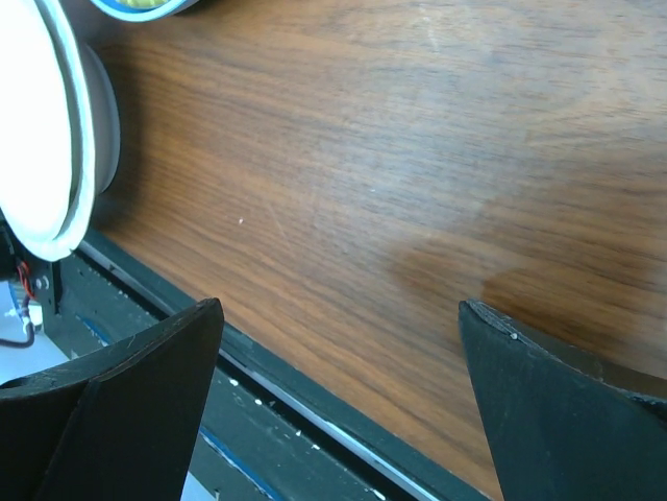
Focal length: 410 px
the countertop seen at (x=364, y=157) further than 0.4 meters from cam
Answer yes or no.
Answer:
no
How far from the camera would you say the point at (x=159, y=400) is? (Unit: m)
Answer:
The distance between the lens and the point at (x=159, y=400) is 0.100 meters.
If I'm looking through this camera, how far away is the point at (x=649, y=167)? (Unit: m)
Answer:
From the look of it, the point at (x=649, y=167) is 0.122 meters from the camera.
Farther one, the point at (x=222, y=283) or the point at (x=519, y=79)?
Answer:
In this photo, of the point at (x=222, y=283) and the point at (x=519, y=79), the more distant one is the point at (x=222, y=283).
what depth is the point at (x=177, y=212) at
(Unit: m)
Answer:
The depth of the point at (x=177, y=212) is 0.270 meters.
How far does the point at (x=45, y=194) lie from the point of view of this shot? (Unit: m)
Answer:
The distance from the camera to the point at (x=45, y=194) comes out to 0.281 meters.
